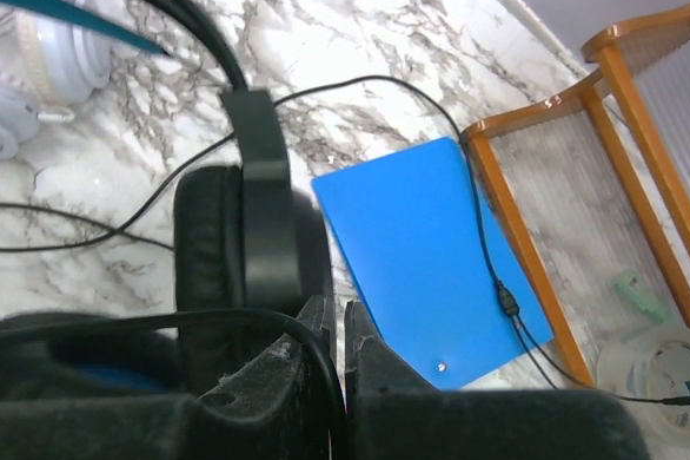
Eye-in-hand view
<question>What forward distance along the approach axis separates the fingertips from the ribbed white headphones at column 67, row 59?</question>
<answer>245 millimeters</answer>
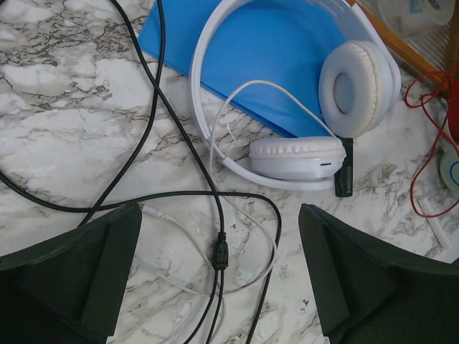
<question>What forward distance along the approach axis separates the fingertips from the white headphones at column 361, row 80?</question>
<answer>145 millimeters</answer>
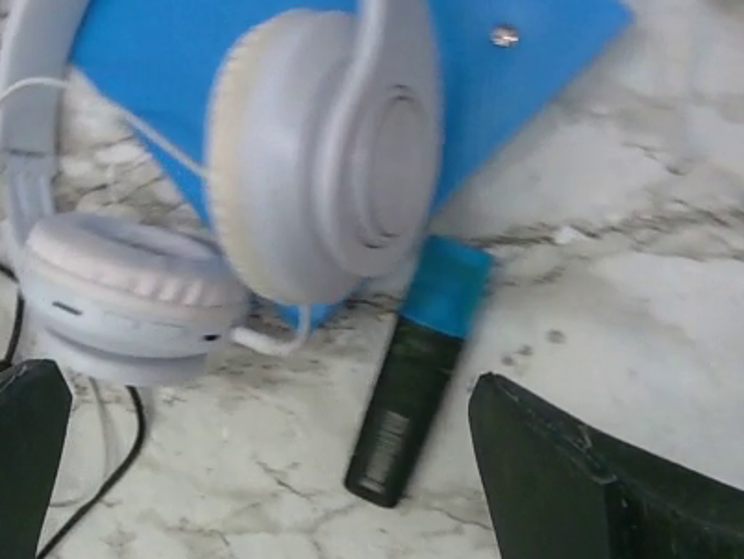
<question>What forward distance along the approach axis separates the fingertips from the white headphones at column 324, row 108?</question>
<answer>84 millimeters</answer>
